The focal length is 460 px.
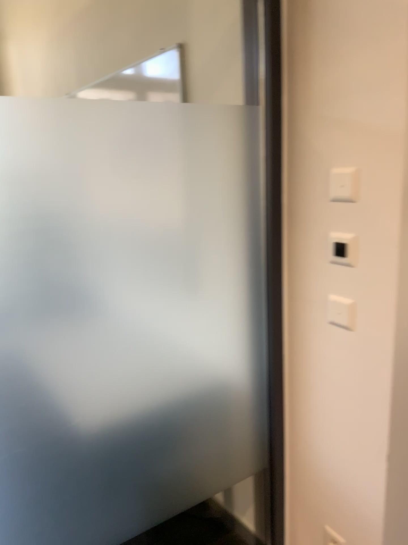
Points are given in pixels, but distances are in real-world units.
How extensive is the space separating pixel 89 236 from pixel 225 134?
52cm

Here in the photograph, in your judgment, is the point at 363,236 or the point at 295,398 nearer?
the point at 363,236

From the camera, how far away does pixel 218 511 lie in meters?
2.07

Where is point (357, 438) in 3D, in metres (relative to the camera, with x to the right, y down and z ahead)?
(0.46, 0.51, 1.35)

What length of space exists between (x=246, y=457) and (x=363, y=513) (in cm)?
40

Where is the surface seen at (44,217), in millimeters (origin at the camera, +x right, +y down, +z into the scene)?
(-373, -116, 1073)

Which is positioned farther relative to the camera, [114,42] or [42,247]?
[114,42]

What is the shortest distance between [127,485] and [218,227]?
0.79 metres

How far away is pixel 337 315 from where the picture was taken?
135 centimetres

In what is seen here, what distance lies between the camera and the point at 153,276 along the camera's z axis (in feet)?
4.13

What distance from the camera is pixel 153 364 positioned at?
4.28 ft

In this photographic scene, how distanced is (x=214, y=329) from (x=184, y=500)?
0.57 metres

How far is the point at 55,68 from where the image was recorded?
312 cm

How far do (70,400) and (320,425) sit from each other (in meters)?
0.81

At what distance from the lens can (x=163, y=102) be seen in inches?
50.6

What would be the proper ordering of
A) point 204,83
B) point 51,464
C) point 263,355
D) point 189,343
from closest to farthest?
point 51,464
point 189,343
point 263,355
point 204,83

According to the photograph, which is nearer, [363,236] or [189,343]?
[363,236]

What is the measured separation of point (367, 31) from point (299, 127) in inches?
12.4

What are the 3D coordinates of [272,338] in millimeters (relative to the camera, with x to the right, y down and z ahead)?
(234, 244, 1545)

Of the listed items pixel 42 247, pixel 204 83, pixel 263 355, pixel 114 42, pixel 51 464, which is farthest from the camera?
pixel 114 42

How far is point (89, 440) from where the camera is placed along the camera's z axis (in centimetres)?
123

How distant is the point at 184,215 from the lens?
4.21ft

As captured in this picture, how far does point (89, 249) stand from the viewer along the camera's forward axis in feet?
3.76
